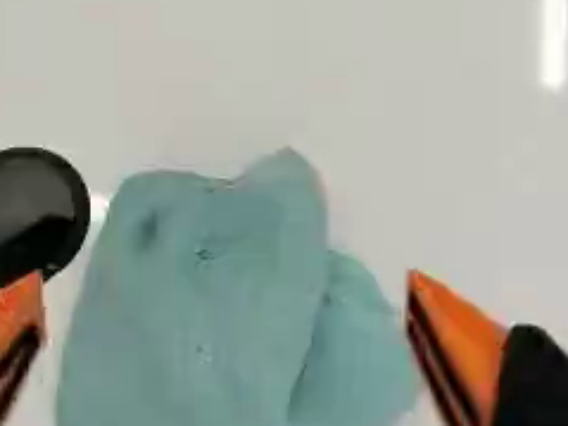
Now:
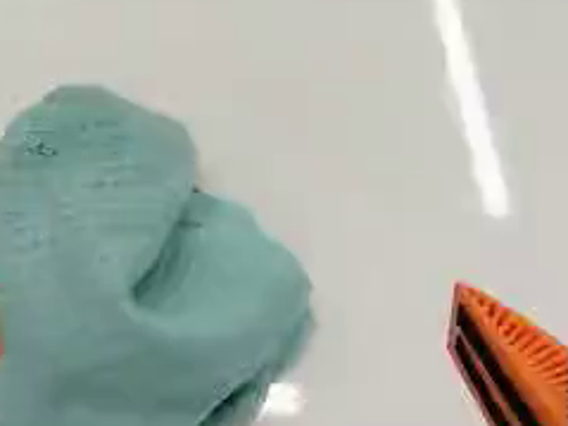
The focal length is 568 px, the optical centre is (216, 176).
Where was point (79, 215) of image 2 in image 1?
[240, 327]
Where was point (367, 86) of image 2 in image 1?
[497, 120]
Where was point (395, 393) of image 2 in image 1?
out of view
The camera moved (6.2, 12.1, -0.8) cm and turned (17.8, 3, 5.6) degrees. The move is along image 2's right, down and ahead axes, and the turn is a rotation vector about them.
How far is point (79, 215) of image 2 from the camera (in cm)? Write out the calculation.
Match in image 1: (240, 327)
Lens distortion: small
With the camera's turn undone = (240, 327) rotated by (-17.8, -3, -5.6) degrees = (238, 538)
Shift in y = 538 - 215 = 323 px
Pixels from centre = 538 - 176 = 362 px
Depth = (focal length × move down - pixels from centre × move ahead) / shift = (568 × 12.1 - 362 × (-0.8)) / 323 = (6872.8 - (-289.6)) / 323 = 7162.4 / 323 = 22.2 cm
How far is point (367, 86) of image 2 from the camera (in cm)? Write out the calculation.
Match in image 1: (497, 120)
Lens distortion: small
With the camera's turn undone = (497, 120) rotated by (-17.8, -3, -5.6) degrees = (465, 272)
Shift in y = 272 - 86 = 186 px
Pixels from centre = 272 - 176 = 96 px
Depth = (focal length × move down - pixels from centre × move ahead) / shift = (568 × 12.1 - 96 × (-0.8)) / 186 = (6872.8 - (-76.8)) / 186 = 6949.6 / 186 = 37.4 cm
